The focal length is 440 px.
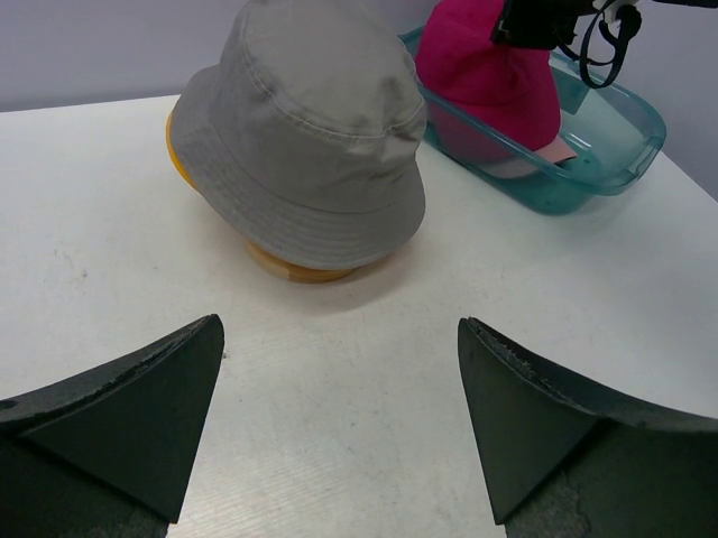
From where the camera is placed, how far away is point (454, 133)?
56.5cm

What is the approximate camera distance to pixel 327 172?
0.321 m

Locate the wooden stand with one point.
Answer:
(297, 270)

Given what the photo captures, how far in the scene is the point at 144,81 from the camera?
58.6cm

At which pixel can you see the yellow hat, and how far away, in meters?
[183,170], 0.375 meters

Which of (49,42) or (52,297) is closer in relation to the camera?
(52,297)

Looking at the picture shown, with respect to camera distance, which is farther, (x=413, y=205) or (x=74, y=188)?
(x=74, y=188)

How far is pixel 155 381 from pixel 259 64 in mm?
254

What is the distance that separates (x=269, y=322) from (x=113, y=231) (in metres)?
0.201

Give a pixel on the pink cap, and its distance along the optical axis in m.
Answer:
(522,168), 0.530 m

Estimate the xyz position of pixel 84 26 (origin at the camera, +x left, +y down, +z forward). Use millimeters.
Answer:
(319, -291, 512)

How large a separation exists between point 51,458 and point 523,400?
0.279 ft

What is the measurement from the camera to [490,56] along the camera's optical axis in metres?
0.524

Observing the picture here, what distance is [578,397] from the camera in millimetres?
80

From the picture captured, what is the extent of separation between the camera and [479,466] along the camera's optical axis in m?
0.375

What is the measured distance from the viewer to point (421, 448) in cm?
37.8

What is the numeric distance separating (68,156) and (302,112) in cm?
38.4

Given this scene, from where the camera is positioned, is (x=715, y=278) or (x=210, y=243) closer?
(x=210, y=243)

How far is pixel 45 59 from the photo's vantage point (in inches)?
20.67

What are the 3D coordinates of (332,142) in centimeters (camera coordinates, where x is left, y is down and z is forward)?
(1.6, -9.0, 30.2)
